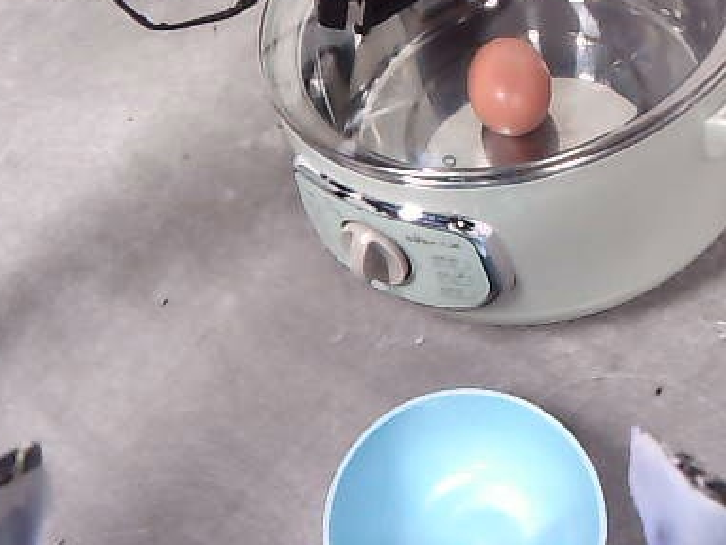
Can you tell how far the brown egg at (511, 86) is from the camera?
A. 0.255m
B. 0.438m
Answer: B
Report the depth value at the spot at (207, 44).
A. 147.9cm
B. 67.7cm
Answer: B
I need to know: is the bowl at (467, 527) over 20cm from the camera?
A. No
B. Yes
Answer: B
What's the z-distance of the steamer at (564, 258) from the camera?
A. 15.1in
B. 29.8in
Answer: A
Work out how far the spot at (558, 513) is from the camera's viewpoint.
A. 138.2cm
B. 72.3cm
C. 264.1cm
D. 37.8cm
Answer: D
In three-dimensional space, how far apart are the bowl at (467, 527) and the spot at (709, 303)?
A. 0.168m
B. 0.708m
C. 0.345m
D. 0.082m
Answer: A
